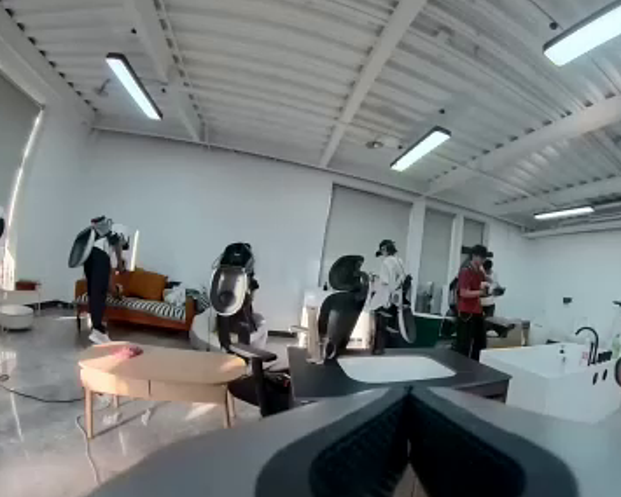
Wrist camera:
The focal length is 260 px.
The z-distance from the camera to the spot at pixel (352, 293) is 127cm.
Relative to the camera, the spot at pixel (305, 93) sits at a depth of 271cm.
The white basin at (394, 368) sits 92cm from the camera.
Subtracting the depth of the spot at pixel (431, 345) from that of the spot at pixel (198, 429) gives -222cm.
